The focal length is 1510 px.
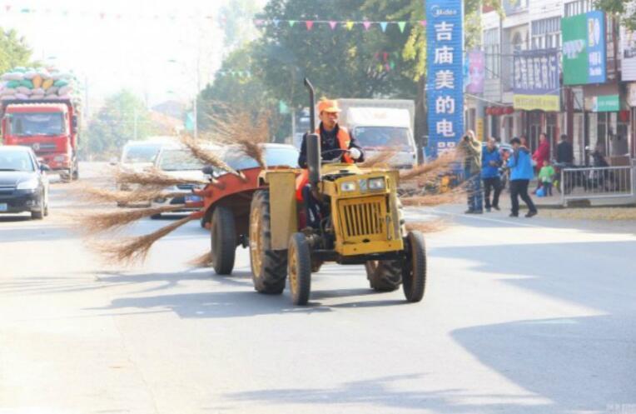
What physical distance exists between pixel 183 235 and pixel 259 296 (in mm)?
9576

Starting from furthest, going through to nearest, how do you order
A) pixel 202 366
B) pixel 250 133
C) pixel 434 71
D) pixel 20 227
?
pixel 434 71 → pixel 20 227 → pixel 250 133 → pixel 202 366

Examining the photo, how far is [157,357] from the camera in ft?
34.2

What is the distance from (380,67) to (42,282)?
46360mm

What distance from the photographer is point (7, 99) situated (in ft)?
173

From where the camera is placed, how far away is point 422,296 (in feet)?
44.6

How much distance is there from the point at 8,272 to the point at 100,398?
29.5 feet

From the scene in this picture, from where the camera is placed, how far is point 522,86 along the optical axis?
5403 centimetres

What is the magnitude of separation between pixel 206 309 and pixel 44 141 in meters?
39.4

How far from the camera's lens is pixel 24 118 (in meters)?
51.6

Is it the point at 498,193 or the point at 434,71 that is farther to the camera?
the point at 434,71

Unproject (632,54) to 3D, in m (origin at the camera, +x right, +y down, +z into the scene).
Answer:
(9.21, -4.46, 44.16)

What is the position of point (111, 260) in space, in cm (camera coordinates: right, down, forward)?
(-235, 61, 1716)

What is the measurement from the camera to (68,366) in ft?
33.1

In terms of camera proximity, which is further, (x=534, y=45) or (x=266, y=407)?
(x=534, y=45)

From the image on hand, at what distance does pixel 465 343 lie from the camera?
10828 millimetres

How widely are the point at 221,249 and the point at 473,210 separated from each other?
15781 mm

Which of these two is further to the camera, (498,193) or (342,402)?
(498,193)

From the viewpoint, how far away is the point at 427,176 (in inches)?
646

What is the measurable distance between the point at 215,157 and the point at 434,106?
2598 cm

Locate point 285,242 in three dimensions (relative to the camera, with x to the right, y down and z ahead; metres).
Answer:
(-0.30, 0.33, 13.95)

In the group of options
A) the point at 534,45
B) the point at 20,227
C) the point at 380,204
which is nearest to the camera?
the point at 380,204

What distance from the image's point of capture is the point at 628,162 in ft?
147
